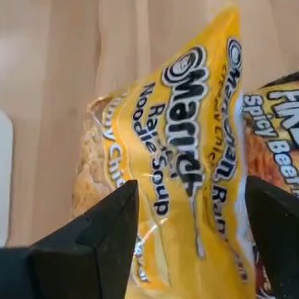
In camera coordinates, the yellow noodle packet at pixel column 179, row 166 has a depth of 11 centimeters.
